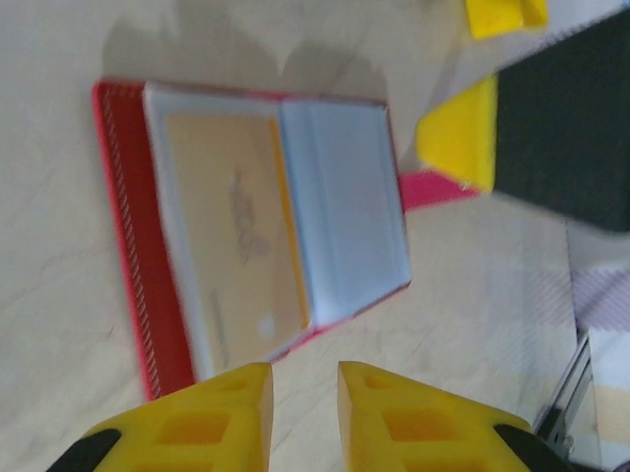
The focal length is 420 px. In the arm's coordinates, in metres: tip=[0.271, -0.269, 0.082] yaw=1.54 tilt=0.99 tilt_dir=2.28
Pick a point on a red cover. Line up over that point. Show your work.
Red cover: pixel (169, 373)
Where the gripper would land: (173, 358)
Error right in the picture ≈ 0.000 m
Error up in the picture ≈ -0.005 m
Picture right, in the arm's axes = (cos(yaw), sin(yaw)) = (cos(1.54), sin(1.54)) = (0.031, 1.000)
Picture up, in the arm's axes = (-sin(yaw), cos(yaw)) = (-1.000, 0.031)
Move = error right × picture right + error up × picture up = 0.000 × (0.031, 1.000) + (-0.005) × (-1.000, 0.031) = (0.005, 0.000) m
Goal = tip + move = (0.271, -0.269) + (0.005, 0.000) = (0.276, -0.269) m
Distance to move = √(0.005² + 0.000²) = 0.005 m
Lined up to begin with (within 0.02 m)? 0.005 < 0.02, so yes
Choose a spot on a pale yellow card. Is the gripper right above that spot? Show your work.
Pale yellow card: pixel (233, 187)
Where the gripper would land: (173, 358)
Error right in the picture ≈ 0.015 m
Error up in the picture ≈ 0.054 m
Picture right, in the arm's axes = (cos(yaw), sin(yaw)) = (cos(1.54), sin(1.54)) = (0.031, 1.000)
Picture up, in the arm's axes = (-sin(yaw), cos(yaw)) = (-1.000, 0.031)
Move = error right × picture right + error up × picture up = 0.015 × (0.031, 1.000) + 0.054 × (-1.000, 0.031) = (-0.054, 0.017) m
Goal = tip + move = (0.271, -0.269) + (-0.054, 0.017) = (0.217, -0.252) m
Distance to move = √((-0.054)² + 0.017²) = 0.057 m
Lined up (within 0.02 m)? 0.057 ≥ 0.02, so no
